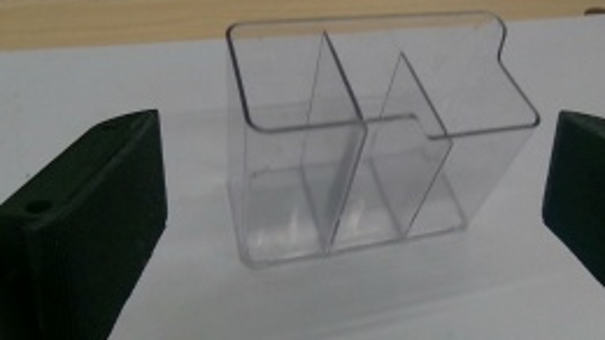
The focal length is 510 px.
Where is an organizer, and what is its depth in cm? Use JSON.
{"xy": [324, 129], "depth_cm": 17.6}
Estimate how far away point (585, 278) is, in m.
0.269
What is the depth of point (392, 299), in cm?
24.6
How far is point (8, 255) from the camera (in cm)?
6.7
